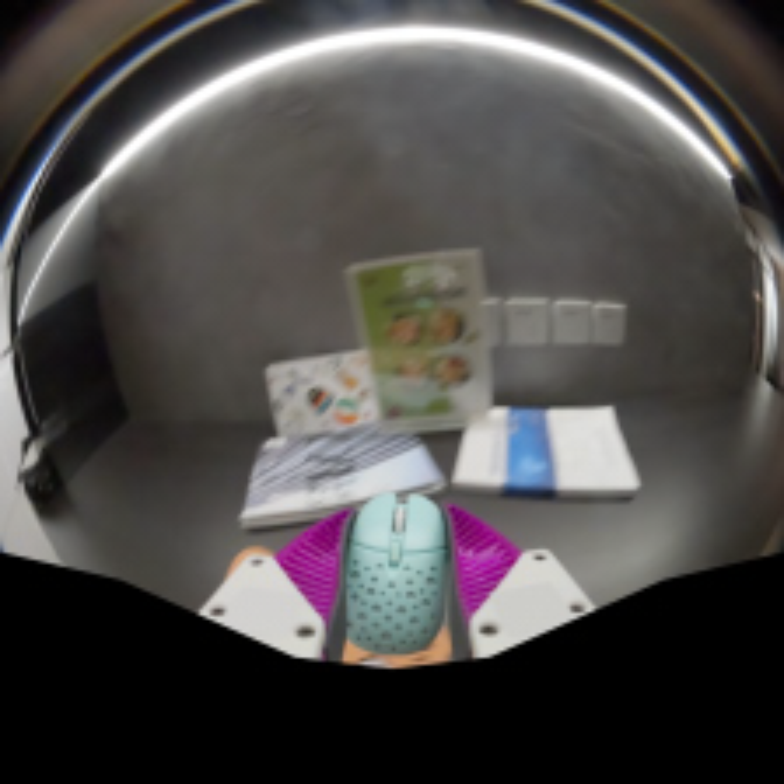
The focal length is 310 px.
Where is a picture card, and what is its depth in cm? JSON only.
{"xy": [421, 341], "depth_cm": 50.8}
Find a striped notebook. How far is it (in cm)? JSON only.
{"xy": [341, 481], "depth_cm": 45.7}
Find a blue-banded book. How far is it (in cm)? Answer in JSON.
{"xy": [544, 449], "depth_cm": 45.0}
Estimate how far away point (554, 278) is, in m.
0.507
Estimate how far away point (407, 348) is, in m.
0.515
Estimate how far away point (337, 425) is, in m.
0.611
